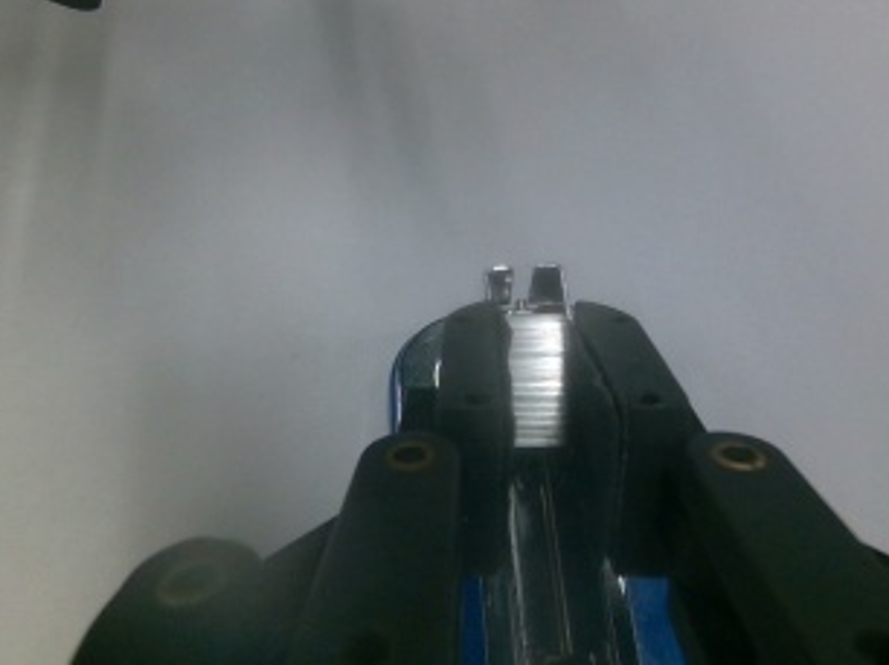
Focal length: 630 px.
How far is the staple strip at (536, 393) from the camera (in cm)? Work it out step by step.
Physical size: about 2.0 cm
Endpoints: (536, 315), (536, 445)
Size in pixels = 445 - 315 = 130 px
Distance = focal length * physical size / size in pixels = 630 * 2.0 / 130 = 9.7 cm
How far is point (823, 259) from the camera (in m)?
0.167
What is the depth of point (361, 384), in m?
0.150
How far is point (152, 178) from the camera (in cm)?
18.2
